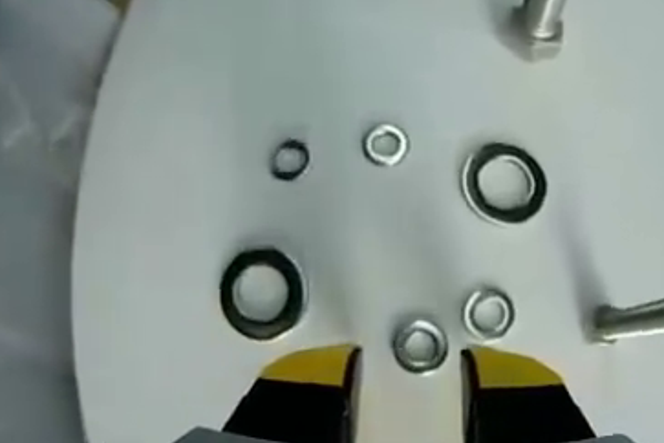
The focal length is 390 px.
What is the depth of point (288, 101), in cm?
17.3
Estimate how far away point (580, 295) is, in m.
0.129
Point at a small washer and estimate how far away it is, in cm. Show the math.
Position in the image: (381, 154)
Opposite edges: (363, 145), (408, 145)
Size in pixels = 408 - 363 = 45 px
True size ≈ 1.9 cm
Depth = focal length · true size / size in pixels = 390 · 1.9 / 45 = 16.5 cm
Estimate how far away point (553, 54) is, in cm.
17.5
